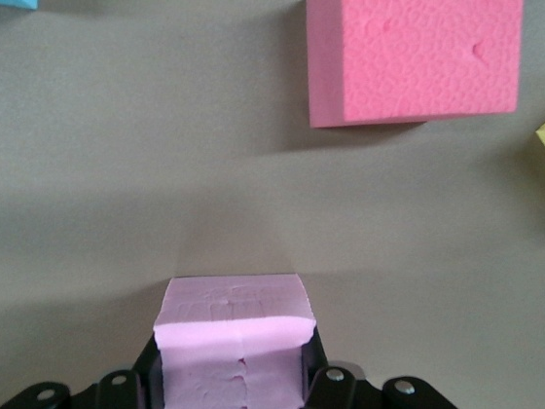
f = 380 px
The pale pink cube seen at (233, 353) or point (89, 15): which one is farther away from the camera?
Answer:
Point (89, 15)
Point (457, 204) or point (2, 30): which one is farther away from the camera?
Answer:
Point (457, 204)
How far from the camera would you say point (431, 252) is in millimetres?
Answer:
199 mm
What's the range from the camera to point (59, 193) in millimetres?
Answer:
175 mm
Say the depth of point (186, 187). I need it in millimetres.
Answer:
180 mm
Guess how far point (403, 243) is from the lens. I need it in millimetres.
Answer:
196 mm
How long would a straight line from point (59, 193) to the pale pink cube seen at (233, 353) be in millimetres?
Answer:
113 mm
